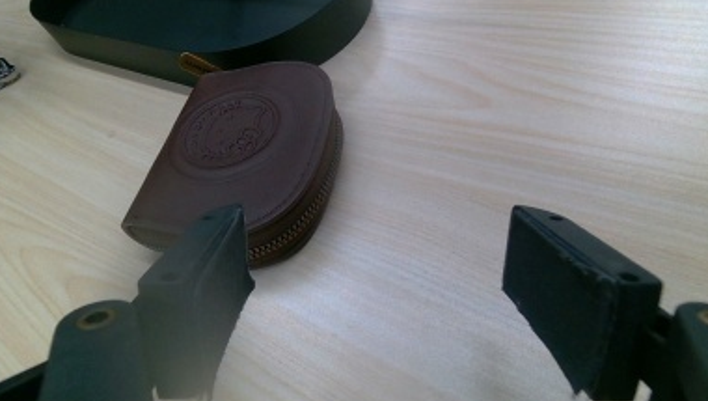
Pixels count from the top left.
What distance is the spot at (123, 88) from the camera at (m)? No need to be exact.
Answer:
That's 0.27 m.
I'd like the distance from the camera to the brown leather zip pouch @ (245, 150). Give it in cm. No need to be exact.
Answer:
Roughly 18 cm.
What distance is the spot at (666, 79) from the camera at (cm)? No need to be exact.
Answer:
19 cm, roughly.
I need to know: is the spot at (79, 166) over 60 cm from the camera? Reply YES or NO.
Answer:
NO.
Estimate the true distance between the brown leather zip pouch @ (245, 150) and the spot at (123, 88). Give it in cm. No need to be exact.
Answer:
About 16 cm, straight-line.
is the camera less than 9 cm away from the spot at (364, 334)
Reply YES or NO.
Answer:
NO.
